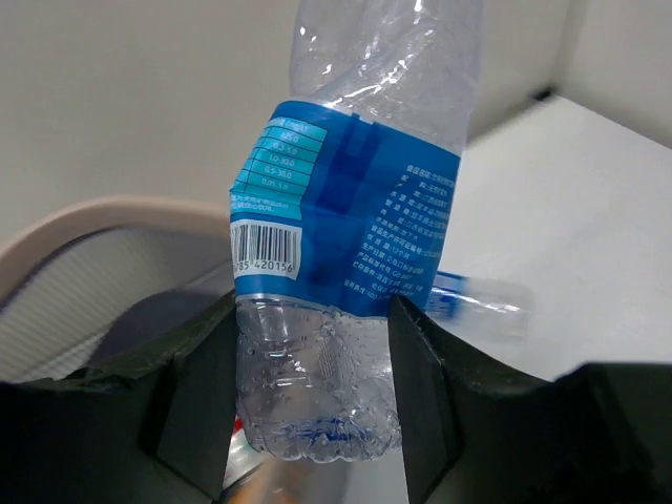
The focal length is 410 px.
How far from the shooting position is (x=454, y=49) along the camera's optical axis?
5.83 inches

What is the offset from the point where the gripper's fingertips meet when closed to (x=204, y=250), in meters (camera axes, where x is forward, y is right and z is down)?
(0.180, -0.099, -0.021)

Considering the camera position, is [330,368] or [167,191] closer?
[330,368]

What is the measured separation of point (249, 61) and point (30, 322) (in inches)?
13.68

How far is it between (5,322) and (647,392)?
1.263ft

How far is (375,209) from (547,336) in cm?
44.2

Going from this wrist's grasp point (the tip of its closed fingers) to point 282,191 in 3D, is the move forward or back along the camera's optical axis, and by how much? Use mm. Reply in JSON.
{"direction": "back", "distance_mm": 19}

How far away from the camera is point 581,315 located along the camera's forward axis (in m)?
0.498

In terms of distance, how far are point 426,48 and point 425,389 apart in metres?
0.119

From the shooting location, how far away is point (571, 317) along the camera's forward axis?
499mm

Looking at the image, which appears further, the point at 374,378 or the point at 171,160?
the point at 171,160

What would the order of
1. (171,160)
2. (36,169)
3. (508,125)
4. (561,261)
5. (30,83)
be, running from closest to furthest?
(30,83) < (36,169) < (171,160) < (561,261) < (508,125)

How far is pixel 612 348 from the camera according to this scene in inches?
18.48

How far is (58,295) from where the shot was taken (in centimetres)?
33.2

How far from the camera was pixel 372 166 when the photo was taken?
0.135 metres

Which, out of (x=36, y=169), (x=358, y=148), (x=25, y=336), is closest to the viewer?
(x=358, y=148)

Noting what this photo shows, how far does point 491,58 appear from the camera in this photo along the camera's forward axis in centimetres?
66.5

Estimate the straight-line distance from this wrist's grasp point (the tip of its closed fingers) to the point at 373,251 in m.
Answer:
0.029

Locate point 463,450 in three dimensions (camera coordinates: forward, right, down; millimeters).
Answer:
(62, 19, 30)

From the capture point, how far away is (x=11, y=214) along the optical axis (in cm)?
45.6

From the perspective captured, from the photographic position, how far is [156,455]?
0.072 metres

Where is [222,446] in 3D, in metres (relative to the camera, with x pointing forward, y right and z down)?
(0.113, -0.031, 0.053)

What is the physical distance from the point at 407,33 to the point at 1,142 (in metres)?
0.444

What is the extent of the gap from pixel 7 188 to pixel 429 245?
488mm

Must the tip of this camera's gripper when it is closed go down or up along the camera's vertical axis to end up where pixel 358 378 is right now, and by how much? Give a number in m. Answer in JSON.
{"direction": "down", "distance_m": 0.027}

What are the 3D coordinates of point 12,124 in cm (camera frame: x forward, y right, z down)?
(40.1, -31.8, -12.9)

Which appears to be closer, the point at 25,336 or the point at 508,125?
the point at 25,336
